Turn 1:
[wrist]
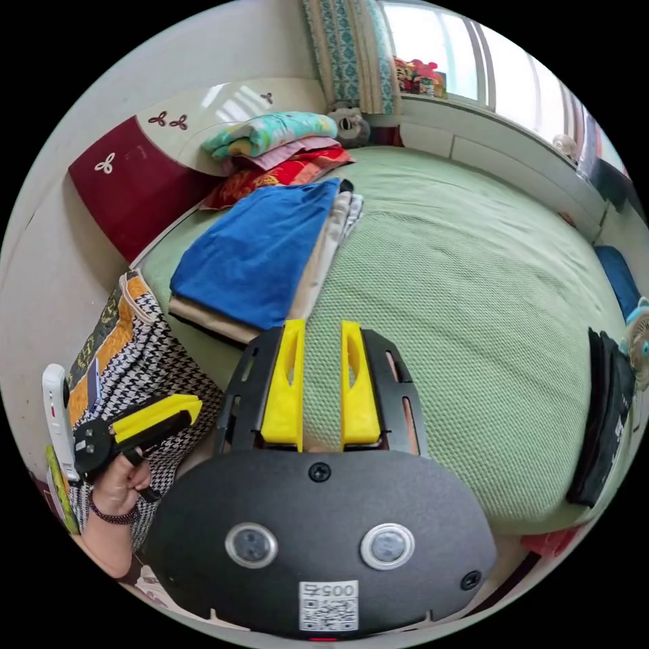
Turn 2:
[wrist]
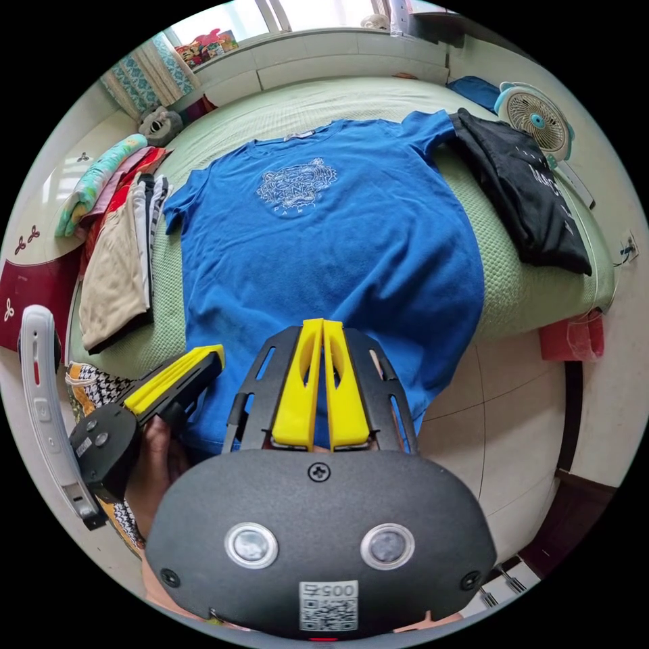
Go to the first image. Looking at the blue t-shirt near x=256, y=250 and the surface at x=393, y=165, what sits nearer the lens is the blue t-shirt near x=256, y=250.
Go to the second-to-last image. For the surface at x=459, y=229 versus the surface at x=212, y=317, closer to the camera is the surface at x=212, y=317.
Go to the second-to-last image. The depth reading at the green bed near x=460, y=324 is 243 mm.
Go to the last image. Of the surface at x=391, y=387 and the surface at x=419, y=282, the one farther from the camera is the surface at x=419, y=282.
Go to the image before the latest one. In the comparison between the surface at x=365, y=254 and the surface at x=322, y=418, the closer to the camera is the surface at x=322, y=418.
